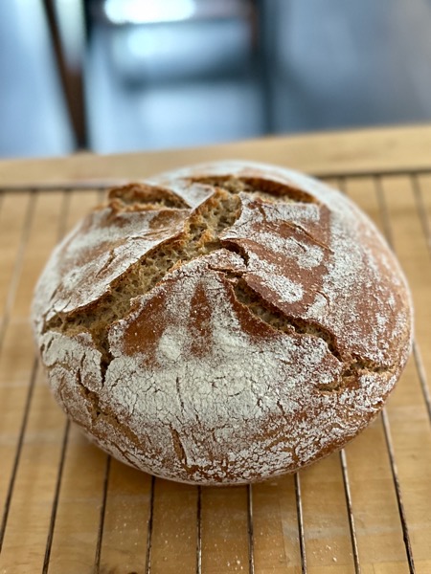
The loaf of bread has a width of 22 cm.
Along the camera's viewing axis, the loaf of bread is 59 cm out.
